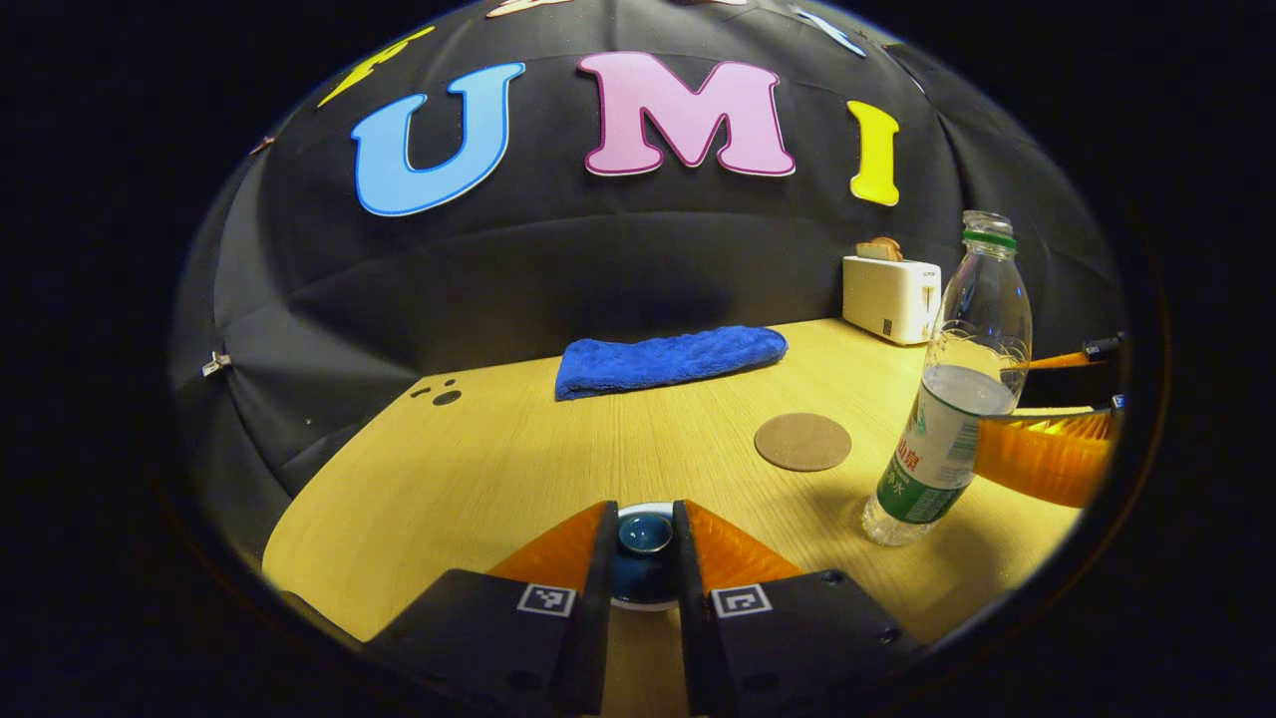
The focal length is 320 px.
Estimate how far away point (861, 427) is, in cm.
25.7
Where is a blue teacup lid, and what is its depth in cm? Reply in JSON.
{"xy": [644, 543], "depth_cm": 10.8}
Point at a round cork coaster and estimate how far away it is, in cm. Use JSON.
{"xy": [802, 442], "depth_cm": 25.7}
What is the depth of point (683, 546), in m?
0.095
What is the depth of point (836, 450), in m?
0.234
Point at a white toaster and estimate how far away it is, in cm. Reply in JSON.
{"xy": [887, 294], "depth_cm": 40.5}
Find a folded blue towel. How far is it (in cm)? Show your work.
Position in the image: (668, 359)
Opposite edges: (558, 372), (786, 341)
Apparent span = √((786 − 558)² + (372 − 341)²) = 230 px
Physical span ≈ 34.4 cm
Distance from the camera = focal length × physical span ÷ apparent span = 320 × 34.4 ÷ 230 = 47.9 cm
